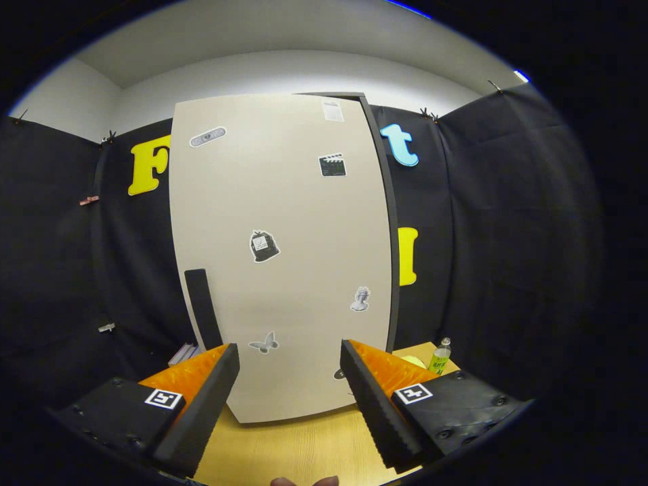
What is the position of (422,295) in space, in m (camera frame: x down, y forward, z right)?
(0.317, 1.105, 0.555)

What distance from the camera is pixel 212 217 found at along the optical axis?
0.947 ft

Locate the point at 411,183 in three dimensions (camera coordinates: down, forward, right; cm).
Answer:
(-34.2, 102.3, 44.9)

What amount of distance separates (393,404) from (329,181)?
13.35 inches

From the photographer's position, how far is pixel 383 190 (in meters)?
0.381

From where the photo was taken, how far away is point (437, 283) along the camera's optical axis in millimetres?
1114

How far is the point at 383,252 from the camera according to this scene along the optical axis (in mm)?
383

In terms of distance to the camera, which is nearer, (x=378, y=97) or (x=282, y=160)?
(x=282, y=160)

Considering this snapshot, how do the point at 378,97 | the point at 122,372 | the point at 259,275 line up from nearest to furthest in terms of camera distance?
the point at 259,275 → the point at 122,372 → the point at 378,97

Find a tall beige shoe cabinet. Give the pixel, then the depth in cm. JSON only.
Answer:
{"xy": [282, 256], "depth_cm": 32.5}

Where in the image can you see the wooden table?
(289, 449)

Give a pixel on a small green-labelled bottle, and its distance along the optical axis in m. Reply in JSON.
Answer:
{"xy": [440, 358], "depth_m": 0.591}

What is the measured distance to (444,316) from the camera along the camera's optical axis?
1.153 metres

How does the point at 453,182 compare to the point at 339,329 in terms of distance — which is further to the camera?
the point at 453,182

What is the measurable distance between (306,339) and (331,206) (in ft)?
0.845

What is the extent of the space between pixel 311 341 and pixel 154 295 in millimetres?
794

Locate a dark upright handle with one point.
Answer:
[202,308]

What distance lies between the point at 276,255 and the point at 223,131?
244mm

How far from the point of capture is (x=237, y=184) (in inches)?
11.74

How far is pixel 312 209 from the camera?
0.338 m

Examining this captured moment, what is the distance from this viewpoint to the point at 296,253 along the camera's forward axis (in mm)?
333
